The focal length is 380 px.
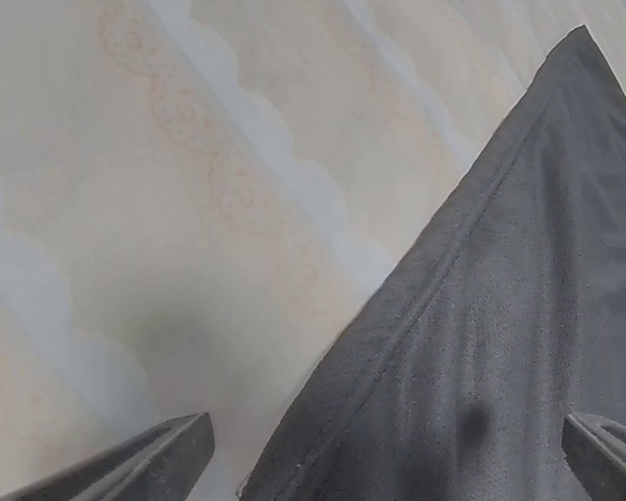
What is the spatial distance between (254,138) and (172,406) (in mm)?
77

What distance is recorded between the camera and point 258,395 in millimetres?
97

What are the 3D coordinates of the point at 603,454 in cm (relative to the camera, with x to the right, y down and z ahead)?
(6.1, 4.6, 6.3)

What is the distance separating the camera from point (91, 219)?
90 millimetres

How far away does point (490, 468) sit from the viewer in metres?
0.116

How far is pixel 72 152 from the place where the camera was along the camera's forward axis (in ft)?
0.297

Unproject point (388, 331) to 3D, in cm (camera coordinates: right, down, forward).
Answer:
(2.3, 2.5, 11.7)

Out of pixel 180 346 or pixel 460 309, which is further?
pixel 460 309

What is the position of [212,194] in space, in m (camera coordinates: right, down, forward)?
(-0.028, -0.015, 0.105)

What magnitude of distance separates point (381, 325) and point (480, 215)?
0.208 feet

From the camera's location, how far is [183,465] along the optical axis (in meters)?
0.080

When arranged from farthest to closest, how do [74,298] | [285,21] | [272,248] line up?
[285,21]
[272,248]
[74,298]

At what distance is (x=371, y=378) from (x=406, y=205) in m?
0.061

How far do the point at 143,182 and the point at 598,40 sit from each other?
0.477 meters

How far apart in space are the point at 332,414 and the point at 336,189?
0.068 m

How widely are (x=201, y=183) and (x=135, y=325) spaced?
4.1 centimetres

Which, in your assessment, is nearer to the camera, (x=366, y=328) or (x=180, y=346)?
(x=180, y=346)

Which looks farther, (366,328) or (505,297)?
(505,297)

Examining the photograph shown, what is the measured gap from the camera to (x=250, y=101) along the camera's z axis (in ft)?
0.381

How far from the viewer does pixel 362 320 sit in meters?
0.115

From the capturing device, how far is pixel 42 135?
0.287 feet

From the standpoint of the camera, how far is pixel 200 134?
0.351 ft

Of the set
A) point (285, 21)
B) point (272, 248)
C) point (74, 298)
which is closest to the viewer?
point (74, 298)
